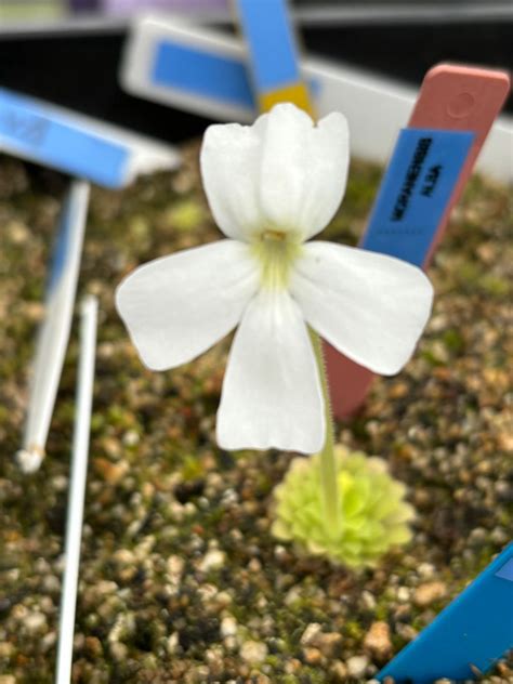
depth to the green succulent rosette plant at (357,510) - 24 cm.
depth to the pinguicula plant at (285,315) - 20 cm.
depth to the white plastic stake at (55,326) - 28 cm.
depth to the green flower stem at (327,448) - 22 cm.
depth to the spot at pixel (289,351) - 20 cm.
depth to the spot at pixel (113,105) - 34 cm.
